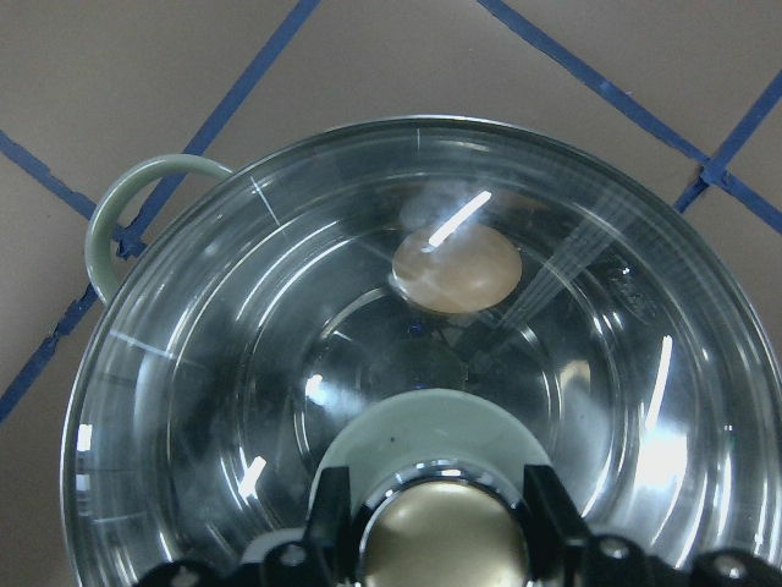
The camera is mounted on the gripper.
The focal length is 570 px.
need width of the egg 6.0 cm.
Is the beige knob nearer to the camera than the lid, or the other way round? The beige knob.
